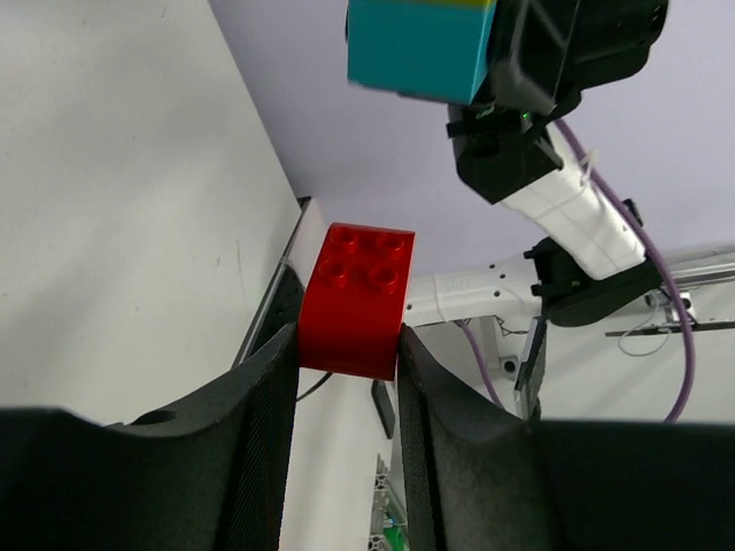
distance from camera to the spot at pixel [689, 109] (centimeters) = 62.3
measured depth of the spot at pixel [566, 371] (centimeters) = 118.6
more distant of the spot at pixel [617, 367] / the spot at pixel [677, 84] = spot at pixel [617, 367]
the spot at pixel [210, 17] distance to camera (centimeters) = 59.4
